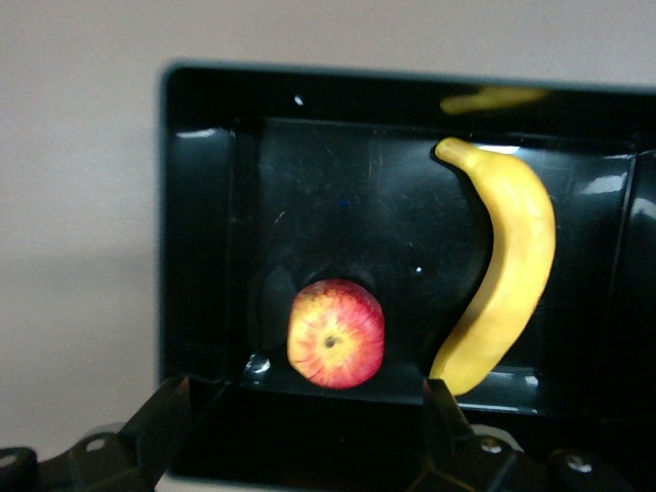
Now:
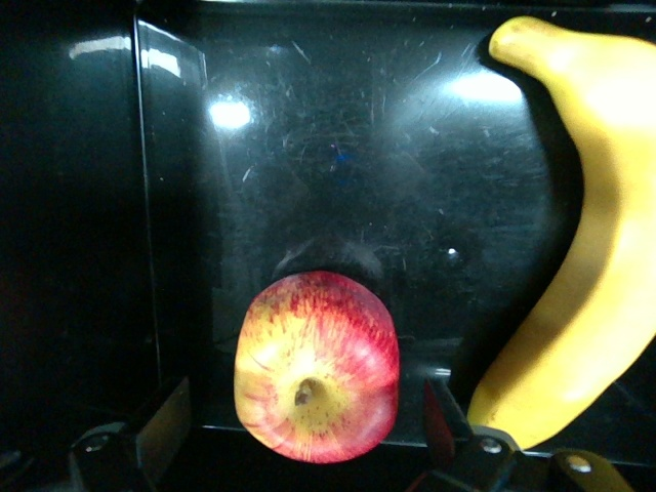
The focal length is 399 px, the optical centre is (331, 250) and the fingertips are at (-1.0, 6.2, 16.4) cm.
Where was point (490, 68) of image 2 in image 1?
[436, 163]
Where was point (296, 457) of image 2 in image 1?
[323, 383]
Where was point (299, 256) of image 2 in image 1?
[322, 271]
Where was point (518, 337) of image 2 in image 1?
[458, 324]
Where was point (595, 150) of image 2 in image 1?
[493, 210]
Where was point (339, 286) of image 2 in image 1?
[350, 285]
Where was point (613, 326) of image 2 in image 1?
[507, 309]
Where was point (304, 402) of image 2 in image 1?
[330, 347]
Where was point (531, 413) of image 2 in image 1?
[465, 365]
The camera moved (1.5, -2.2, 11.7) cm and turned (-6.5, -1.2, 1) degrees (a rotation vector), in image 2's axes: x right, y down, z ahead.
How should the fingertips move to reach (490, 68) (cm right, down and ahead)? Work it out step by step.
In image 1: (436, 163)
Lens distortion: too large to triangulate
Estimated depth ~ 16.9 cm
Right of the camera = (x - centre x) * depth / focal length = (490 - 331) * 16.9 / 399 = 6.7 cm
Down from the camera = (y - centre y) * depth / focal length = (68 - 250) * 16.9 / 399 = -7.7 cm
Offset = (right, down, depth) - fingertips = (6.7, -7.7, 16.9) - (-1.0, 6.2, 16.4) = (7.7, -13.9, 0.5) cm
Between the fingers? no
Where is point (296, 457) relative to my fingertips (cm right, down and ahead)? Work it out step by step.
In image 1: (323, 383)
Lens distortion: small
Corrected for the turn = (323, 383) rotated by (6.5, 1.2, -1) degrees = (333, 334)
Disparity in y = 334 - 457 = -123 px
Pixels from centre = 334 - 250 = 84 px
Depth = (focal length * move down - pixels from centre * move ahead) / disparity = (399 * (-2.2) - 84 * 11.7) / (-123) = (-877.8 - 982.8) / (-123) = -1860.6 / (-123) = 15.1 cm
Right of the camera = (x - centre x) * depth / focal length = (296 - 331) * 15.1 / 399 = -1.3 cm
Down from the camera = (y - centre y) * depth / focal length = (457 - 250) * 15.1 / 399 = 7.8 cm
Offset = (right, down, depth) - fingertips = (-1.3, 7.8, 15.1) - (-1.0, 6.2, 16.4) = (-0.3, 1.6, -1.3) cm
Between the fingers? maybe
